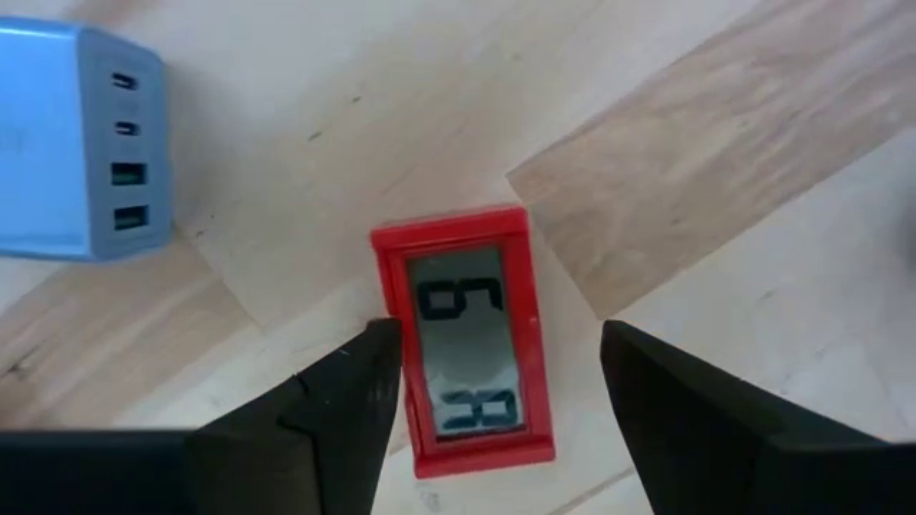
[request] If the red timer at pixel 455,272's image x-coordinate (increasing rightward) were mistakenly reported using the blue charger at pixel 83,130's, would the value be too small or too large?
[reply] Too small
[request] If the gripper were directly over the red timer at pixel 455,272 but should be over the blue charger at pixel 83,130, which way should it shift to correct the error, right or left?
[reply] Left
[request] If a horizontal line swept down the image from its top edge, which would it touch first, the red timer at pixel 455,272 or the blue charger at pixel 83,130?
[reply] The blue charger
